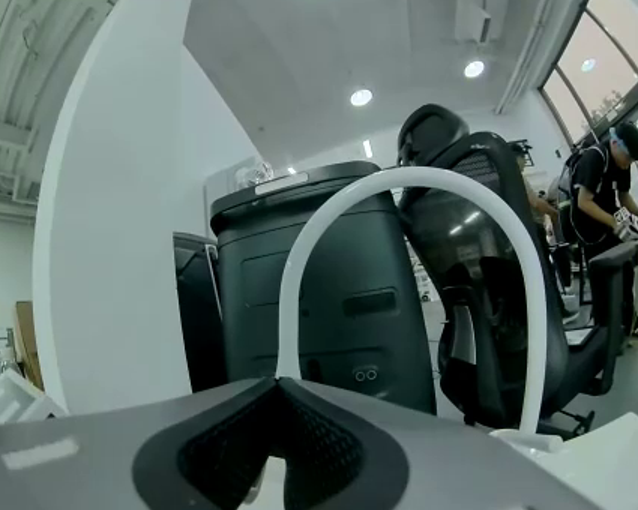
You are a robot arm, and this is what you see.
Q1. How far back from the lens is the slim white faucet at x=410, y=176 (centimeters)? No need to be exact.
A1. 17 cm

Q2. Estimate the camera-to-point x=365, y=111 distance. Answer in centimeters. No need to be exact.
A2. 547 cm

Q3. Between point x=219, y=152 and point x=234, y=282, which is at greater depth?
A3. Point x=219, y=152

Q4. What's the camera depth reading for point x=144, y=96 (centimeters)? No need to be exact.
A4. 39 cm

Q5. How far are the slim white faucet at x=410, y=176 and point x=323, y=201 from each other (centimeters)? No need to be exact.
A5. 41 cm

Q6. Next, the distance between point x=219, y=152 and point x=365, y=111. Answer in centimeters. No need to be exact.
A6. 472 cm

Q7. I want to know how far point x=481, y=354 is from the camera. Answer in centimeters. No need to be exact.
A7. 51 cm

